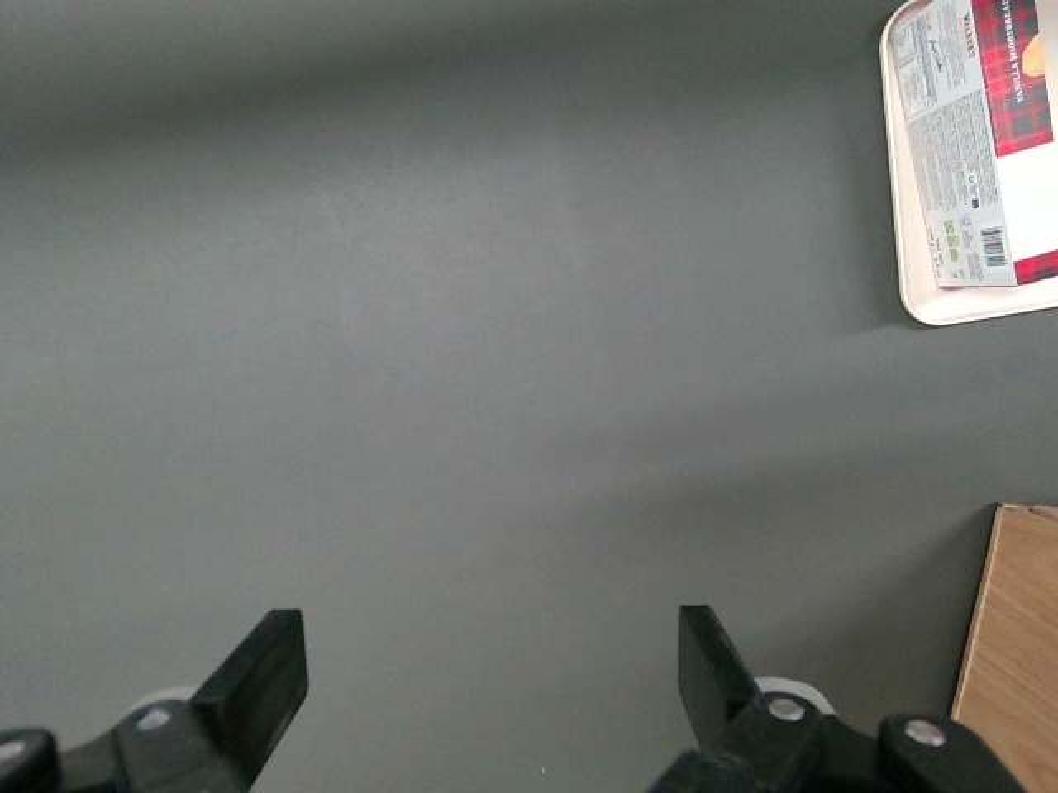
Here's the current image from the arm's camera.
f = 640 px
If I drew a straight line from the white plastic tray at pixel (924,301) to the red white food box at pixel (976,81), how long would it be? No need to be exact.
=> 17 centimeters.
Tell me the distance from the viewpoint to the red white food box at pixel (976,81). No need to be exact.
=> 43 centimeters.
